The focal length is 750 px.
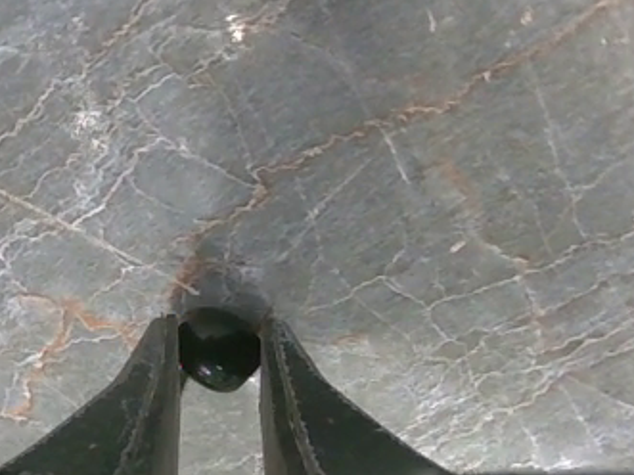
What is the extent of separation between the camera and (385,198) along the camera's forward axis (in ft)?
0.449

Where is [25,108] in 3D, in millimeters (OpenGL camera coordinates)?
(-56, 25, -138)

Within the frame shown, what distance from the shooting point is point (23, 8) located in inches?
5.11

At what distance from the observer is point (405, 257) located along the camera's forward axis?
14.2 centimetres

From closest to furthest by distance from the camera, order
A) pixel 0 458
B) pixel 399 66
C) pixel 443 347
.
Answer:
pixel 399 66 < pixel 443 347 < pixel 0 458

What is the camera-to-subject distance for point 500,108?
5.01 inches

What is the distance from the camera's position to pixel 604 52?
4.78 inches

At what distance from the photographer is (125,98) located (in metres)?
0.135

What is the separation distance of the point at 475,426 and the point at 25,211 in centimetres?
10.2

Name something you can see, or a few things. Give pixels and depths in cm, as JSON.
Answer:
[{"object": "tiny black earbud", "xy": [223, 345], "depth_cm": 14.8}]

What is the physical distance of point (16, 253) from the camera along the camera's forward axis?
154 mm

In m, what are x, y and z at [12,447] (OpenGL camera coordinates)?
(-0.076, -0.052, -0.179)

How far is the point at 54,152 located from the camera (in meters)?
0.142

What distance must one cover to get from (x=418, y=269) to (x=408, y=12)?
0.153ft

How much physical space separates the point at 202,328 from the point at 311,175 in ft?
0.128

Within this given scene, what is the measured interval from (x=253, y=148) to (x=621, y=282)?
0.069 m

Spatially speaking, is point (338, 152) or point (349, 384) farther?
point (349, 384)

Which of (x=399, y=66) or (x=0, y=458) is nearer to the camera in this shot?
(x=399, y=66)
